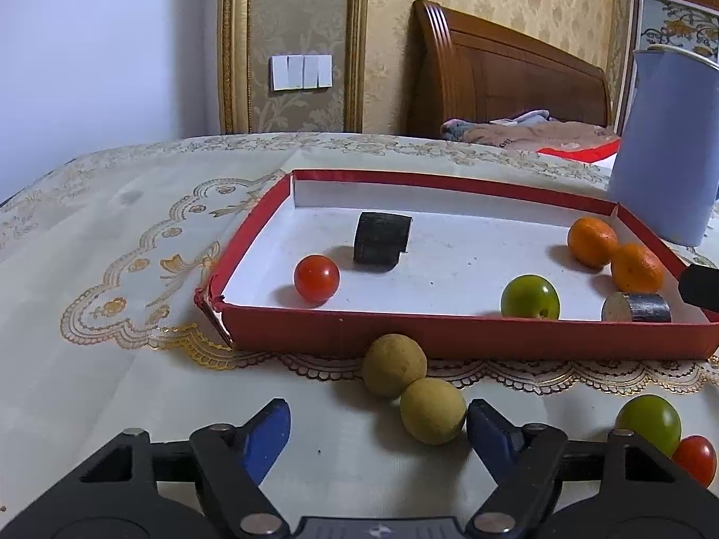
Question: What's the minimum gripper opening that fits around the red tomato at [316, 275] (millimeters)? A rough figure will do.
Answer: 26 mm.

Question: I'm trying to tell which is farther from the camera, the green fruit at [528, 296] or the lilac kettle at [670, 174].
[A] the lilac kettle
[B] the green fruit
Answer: [A]

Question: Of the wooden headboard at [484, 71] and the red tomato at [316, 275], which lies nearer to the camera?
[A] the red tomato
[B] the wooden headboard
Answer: [A]

